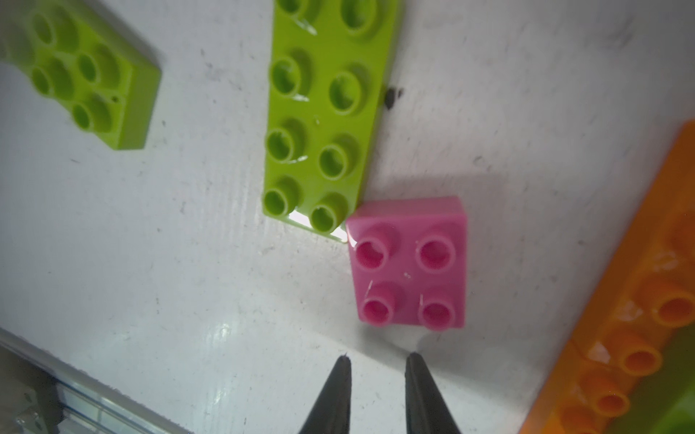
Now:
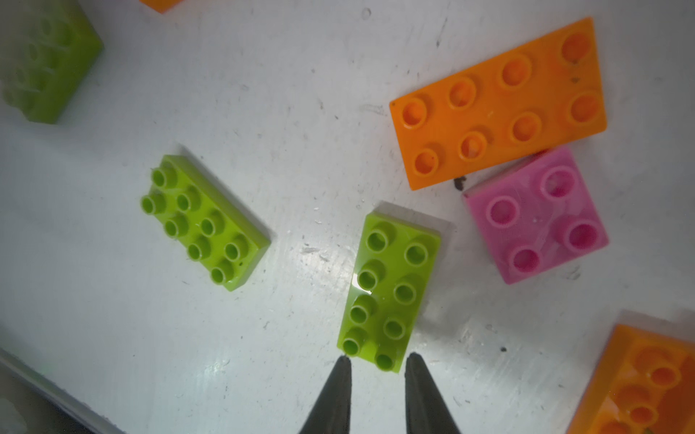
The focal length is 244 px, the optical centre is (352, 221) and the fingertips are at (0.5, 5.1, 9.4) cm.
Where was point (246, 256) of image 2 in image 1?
[119, 83]
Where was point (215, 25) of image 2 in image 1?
out of view
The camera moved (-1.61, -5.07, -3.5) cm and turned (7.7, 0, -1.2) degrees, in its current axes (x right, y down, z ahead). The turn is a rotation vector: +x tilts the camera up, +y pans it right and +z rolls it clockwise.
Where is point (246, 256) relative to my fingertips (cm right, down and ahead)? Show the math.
Match in image 1: (119, 83)
Lens distortion: small
With the camera's turn undone = (119, 83) rotated by (-7.7, 0, 1.2) degrees = (136, 119)
Parallax in y = 119 − 256 = -137 px
Pixels from centre = 119 − 221 = -102 px
Depth = (focal length × move down − pixels from centre × move ahead) / parallax = (244 × (-5.07) − (-102) × (-3.5)) / (-137) = (-1237.08 − 357) / (-137) = -1594.08 / (-137) = 11.6 cm
Right of the camera = (x − centre x) × depth / focal length = (246 − 352) × 11.6 / 244 = -5.0 cm
Down from the camera = (y − centre y) × depth / focal length = (256 − 221) × 11.6 / 244 = 1.7 cm
Offset = (right, down, depth) − fingertips = (-5.0, 1.7, 11.6) − (0.5, 5.1, 9.4) = (-5.5, -3.4, 2.2) cm
Between the fingers? no
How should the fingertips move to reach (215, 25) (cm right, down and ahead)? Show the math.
Match in image 1: out of view, so can't triangulate
Depth by eye ≈ 10.5 cm
Right of the camera ≈ -5.9 cm
Down from the camera ≈ -7.9 cm
Offset = (right, down, depth) − fingertips = (-5.9, -7.9, 10.5) − (0.5, 5.1, 9.4) = (-6.4, -13.0, 1.1) cm
Between the fingers? no
